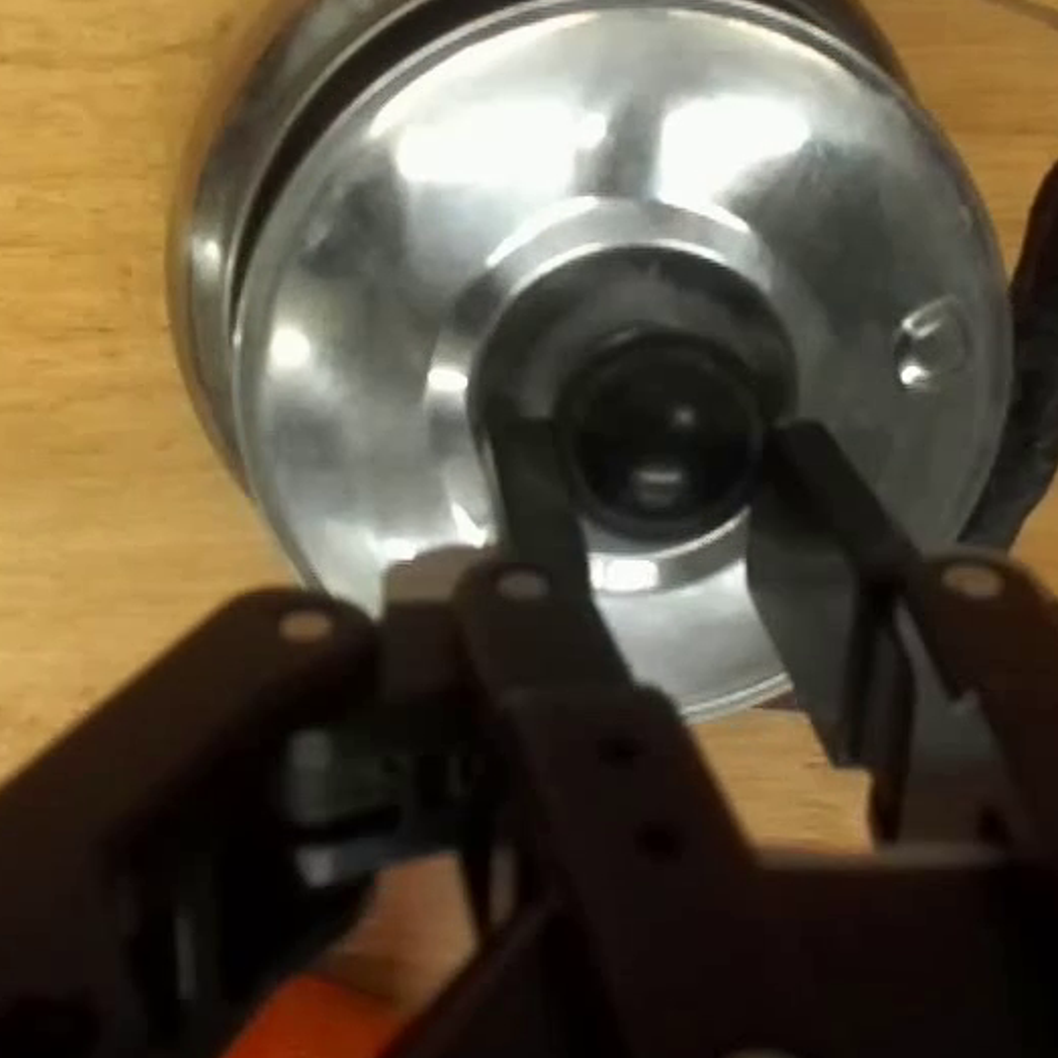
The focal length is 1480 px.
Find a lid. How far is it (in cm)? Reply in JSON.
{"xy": [636, 162], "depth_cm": 17.0}
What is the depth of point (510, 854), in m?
0.101
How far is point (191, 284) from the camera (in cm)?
19.2
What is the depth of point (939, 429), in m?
0.181
